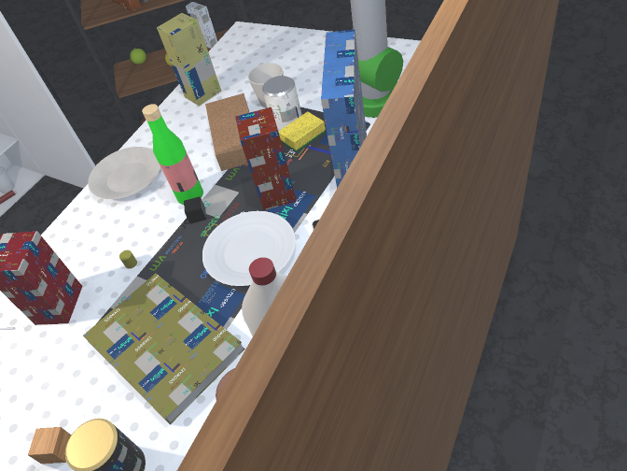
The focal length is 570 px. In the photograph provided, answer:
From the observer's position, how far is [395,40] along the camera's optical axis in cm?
148.9

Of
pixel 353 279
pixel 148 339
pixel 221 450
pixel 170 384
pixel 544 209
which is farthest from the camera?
pixel 544 209

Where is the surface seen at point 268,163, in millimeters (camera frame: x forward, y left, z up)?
(1076, 86, 137)

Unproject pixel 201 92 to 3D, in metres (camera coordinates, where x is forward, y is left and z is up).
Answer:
(1.422, 0.282, 0.359)

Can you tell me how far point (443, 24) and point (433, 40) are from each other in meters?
0.023

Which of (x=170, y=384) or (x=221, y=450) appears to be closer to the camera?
(x=221, y=450)

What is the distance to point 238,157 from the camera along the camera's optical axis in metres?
1.249

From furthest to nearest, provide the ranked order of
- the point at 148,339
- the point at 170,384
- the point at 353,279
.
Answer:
1. the point at 148,339
2. the point at 170,384
3. the point at 353,279

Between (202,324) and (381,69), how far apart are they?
0.650 meters

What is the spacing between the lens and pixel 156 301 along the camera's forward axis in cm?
103.1

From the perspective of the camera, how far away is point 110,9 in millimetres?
2094

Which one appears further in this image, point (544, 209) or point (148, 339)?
point (544, 209)

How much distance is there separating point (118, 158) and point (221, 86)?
1.102 ft

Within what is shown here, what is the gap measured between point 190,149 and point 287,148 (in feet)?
0.777

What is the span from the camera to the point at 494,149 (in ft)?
2.791

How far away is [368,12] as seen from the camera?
1130 millimetres

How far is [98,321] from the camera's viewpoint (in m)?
1.053

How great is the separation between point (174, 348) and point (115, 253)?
0.300 m

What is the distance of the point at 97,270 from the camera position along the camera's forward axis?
1.134m

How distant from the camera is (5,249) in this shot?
969 mm

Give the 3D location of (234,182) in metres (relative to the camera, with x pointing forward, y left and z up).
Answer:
(1.235, 0.172, 0.115)

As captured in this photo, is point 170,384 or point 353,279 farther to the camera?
point 170,384

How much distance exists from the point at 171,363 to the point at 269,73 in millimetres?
763
